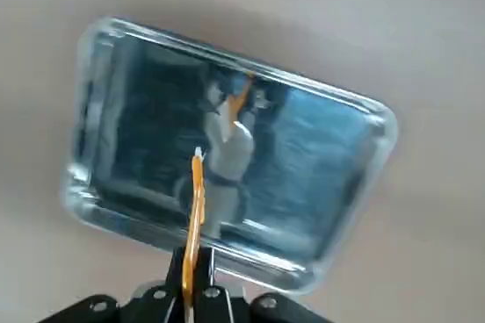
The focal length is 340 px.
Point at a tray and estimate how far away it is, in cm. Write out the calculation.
Location: (136, 132)
Opposite edges: (76, 114), (355, 204)
Size in the image = √((355 − 76)² + (204 − 114)²) = 293 px
Actual size ≈ 28.3 cm
Depth = focal length × actual size ÷ size in the image = 340 × 28.3 ÷ 293 = 32.8 cm
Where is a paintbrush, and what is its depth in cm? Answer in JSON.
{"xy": [194, 211], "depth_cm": 17.0}
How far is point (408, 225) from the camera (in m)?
0.316
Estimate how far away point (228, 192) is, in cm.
33.7
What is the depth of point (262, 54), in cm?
29.2
